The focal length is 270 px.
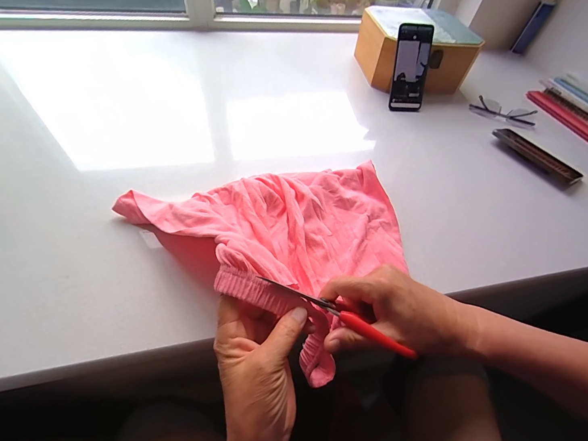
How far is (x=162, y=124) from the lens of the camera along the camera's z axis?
1.17 m

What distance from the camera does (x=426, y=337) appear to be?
23.4 cm

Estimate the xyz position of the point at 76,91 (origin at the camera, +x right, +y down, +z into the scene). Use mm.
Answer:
(-801, -474, 1007)

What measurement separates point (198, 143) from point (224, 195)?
0.96m

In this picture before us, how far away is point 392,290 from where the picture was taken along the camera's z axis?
24.2 centimetres

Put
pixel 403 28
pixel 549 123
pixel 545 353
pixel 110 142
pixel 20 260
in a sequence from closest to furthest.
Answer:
pixel 545 353
pixel 403 28
pixel 549 123
pixel 20 260
pixel 110 142

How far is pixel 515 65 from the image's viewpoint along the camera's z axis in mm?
774

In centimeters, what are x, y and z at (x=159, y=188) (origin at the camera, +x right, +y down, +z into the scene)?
(-65.2, -15.6, 133.0)

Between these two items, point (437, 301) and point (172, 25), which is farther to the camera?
point (172, 25)

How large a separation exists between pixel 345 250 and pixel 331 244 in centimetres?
2.0

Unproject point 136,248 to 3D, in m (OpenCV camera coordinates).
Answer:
(-0.203, 0.036, 0.353)

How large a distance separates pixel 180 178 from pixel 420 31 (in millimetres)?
1116

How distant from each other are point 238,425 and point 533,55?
53.96 inches

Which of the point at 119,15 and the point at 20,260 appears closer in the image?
the point at 119,15

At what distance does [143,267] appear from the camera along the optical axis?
1.105 feet

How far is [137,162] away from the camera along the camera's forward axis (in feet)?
4.10

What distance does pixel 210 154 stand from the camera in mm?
1241

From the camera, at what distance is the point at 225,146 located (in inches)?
47.74

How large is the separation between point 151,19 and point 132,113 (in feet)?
1.36

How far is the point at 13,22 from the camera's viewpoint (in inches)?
30.45

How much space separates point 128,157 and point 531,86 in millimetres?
1466

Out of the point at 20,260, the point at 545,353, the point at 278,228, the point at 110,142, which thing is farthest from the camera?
the point at 110,142

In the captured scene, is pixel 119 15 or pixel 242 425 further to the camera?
pixel 119 15
